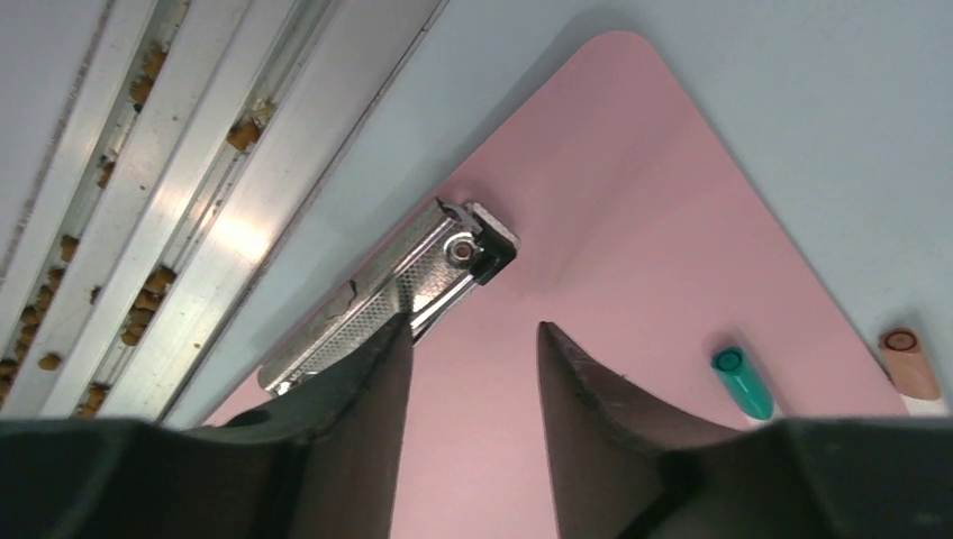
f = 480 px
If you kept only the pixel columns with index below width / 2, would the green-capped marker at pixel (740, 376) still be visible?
no
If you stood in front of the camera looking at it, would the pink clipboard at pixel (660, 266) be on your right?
no
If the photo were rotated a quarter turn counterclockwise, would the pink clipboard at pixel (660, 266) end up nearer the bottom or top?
top
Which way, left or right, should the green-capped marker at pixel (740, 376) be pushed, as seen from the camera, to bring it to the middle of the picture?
left
